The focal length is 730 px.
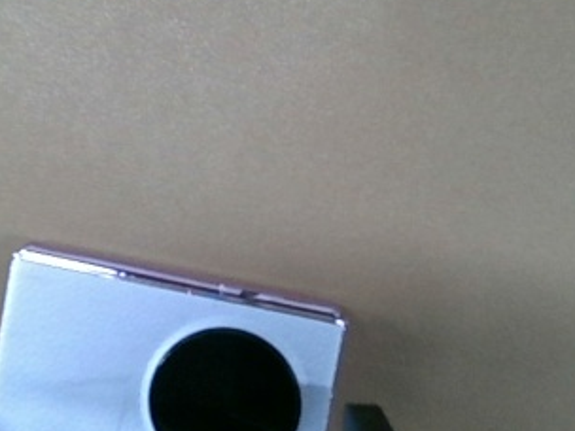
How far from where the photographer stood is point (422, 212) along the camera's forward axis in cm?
17.7

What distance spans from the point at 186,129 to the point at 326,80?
0.115 ft

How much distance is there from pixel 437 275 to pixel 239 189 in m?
0.050

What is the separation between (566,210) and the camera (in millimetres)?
179

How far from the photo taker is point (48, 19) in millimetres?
169

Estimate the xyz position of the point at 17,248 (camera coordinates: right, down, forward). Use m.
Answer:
(-0.066, 0.008, 0.173)

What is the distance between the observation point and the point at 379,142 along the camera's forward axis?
0.575 feet

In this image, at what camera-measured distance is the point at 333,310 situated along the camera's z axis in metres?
0.173

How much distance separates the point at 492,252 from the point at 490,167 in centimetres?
2.0

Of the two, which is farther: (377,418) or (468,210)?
(468,210)

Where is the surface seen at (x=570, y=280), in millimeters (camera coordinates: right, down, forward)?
(64, 14, 180)

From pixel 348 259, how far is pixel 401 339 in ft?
0.072

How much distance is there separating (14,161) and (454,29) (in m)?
0.110

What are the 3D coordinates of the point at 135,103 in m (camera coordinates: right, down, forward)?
(-0.037, -0.027, 0.172)

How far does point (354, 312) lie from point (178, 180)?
0.170 ft

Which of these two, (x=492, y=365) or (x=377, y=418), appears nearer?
(x=377, y=418)

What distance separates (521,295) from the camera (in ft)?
0.588

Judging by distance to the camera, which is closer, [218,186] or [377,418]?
[377,418]

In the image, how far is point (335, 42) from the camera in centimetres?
17.3

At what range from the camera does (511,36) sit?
175 millimetres

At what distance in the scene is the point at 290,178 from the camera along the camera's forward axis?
0.574 ft
